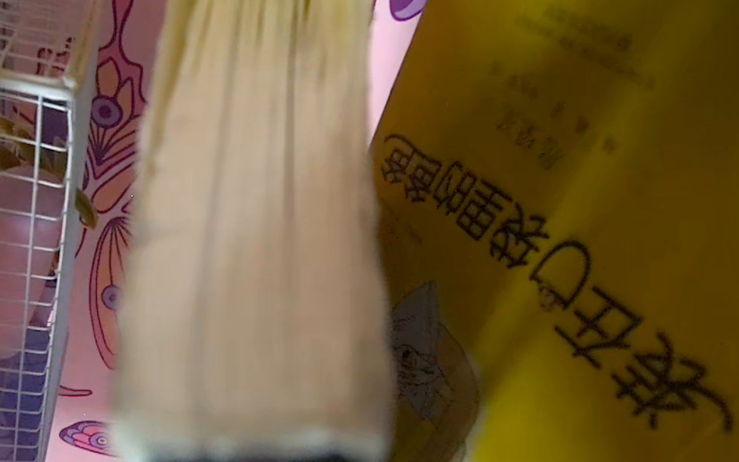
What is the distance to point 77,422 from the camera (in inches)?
18.80

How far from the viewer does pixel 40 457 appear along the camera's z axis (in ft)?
0.77

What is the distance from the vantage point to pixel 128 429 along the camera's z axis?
41 millimetres

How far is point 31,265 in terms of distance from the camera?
0.16 metres

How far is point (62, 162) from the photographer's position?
5.89 inches

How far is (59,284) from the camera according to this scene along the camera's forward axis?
0.567ft
